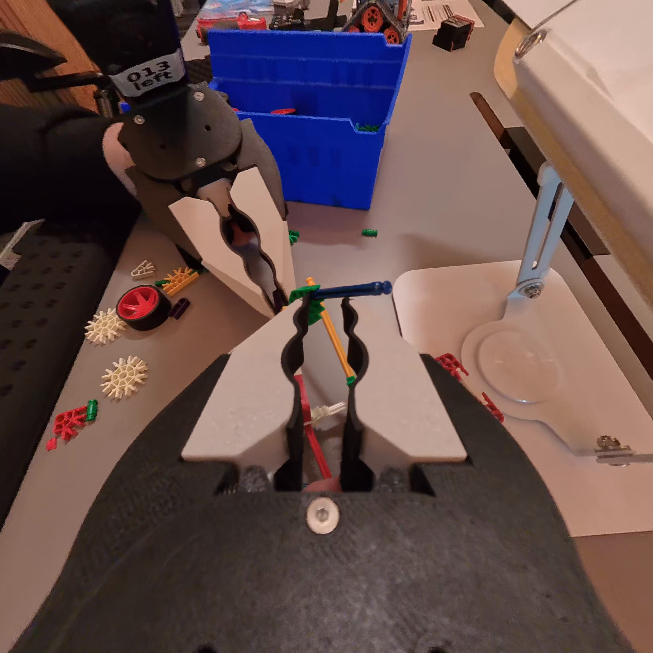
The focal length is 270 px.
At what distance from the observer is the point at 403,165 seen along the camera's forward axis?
0.380 m

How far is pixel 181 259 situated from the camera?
0.315 metres

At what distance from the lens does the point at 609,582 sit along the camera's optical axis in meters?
0.167

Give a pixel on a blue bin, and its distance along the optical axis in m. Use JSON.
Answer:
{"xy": [318, 148], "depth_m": 0.278}

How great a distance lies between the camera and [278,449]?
6.9 centimetres

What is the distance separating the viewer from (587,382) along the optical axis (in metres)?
0.221

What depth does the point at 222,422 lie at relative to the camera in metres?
0.070

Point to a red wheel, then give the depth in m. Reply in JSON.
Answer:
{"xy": [141, 307], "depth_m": 0.273}

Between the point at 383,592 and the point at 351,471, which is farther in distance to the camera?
the point at 351,471

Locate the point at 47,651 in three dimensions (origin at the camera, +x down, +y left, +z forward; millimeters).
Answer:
(45, 39, 38)

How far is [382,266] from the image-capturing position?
296 mm

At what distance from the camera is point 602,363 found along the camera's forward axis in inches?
8.97

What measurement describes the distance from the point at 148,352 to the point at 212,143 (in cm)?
19.1

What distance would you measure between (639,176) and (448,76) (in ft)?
1.986

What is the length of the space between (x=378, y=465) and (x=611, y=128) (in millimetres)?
130

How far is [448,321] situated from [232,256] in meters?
0.196

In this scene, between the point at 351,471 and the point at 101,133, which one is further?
the point at 101,133

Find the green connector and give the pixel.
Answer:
[304,294]

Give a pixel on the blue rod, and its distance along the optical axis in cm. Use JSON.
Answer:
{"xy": [349, 289], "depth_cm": 13.7}

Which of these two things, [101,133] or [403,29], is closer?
[101,133]

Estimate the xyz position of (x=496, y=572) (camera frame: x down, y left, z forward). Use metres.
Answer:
(0.039, -0.027, 0.043)
